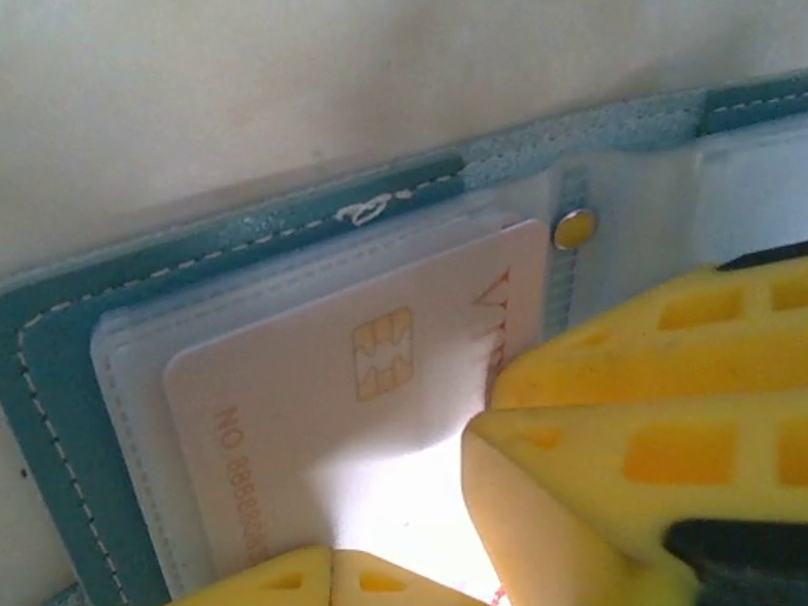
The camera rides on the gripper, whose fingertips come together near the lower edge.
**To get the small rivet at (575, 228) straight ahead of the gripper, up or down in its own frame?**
up

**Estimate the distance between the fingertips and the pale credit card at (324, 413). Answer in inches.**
around 1.1 inches

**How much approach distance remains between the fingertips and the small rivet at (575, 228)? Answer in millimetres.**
around 20 millimetres

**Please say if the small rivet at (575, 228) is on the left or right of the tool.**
right

